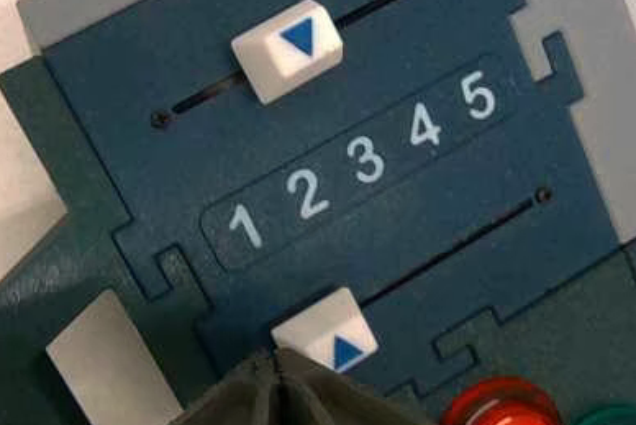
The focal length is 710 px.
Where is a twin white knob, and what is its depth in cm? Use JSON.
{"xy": [287, 50], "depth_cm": 13.2}
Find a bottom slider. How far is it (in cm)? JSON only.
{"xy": [328, 330], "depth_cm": 15.1}
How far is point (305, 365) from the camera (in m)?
0.126
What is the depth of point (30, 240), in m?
0.227
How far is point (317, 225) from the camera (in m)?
0.154
